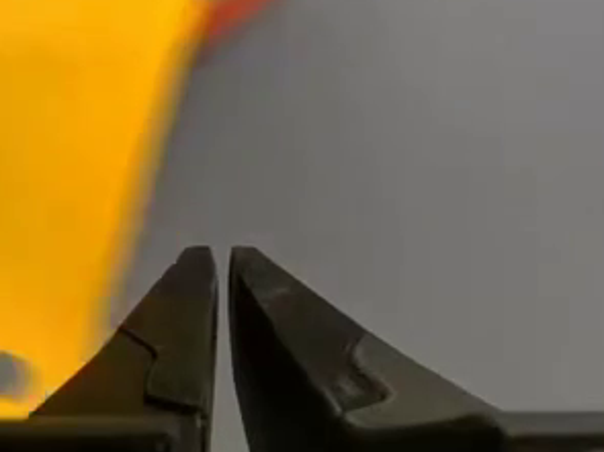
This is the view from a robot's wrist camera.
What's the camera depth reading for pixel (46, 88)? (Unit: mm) ~98 millimetres.
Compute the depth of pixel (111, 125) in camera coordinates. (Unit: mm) ~104 millimetres.
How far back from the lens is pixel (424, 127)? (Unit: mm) ~185 millimetres.
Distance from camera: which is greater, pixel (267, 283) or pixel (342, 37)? Pixel (342, 37).
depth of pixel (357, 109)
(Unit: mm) ~179 millimetres.
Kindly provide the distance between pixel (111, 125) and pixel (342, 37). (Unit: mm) ~89 millimetres.
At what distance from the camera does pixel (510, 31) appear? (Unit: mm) ~188 millimetres.
